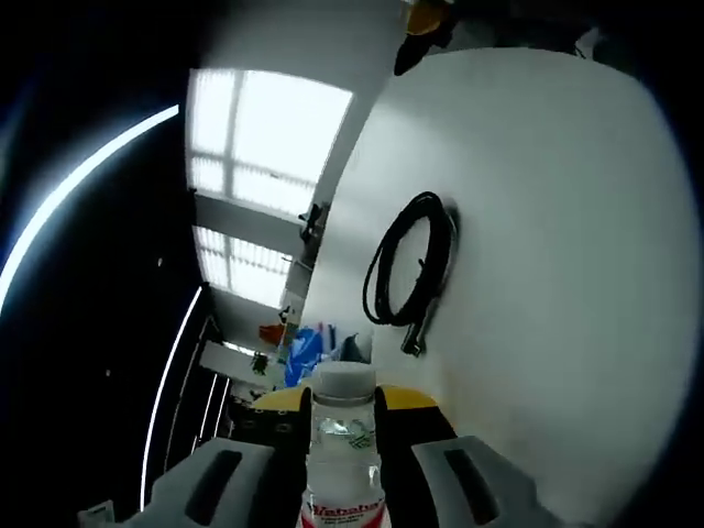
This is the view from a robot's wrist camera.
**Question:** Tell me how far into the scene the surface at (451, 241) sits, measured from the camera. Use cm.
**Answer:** 16.9 centimeters

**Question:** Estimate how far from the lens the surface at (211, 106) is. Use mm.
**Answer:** 1725 millimeters

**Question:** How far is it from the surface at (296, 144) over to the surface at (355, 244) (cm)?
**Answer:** 223.8 centimeters

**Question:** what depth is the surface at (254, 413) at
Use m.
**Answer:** 0.077 meters

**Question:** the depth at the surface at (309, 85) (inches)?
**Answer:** 62.0 inches

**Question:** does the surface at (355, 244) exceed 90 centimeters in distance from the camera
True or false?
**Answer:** false

